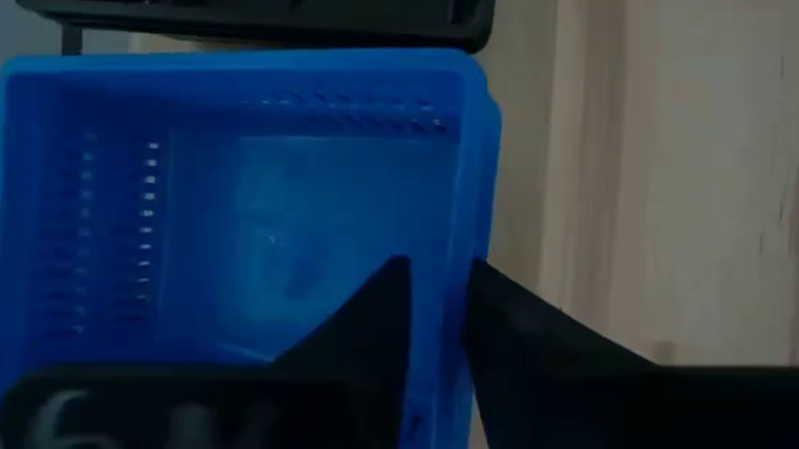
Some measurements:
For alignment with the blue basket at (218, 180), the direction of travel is left.
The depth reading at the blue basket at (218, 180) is 17.6 centimeters.
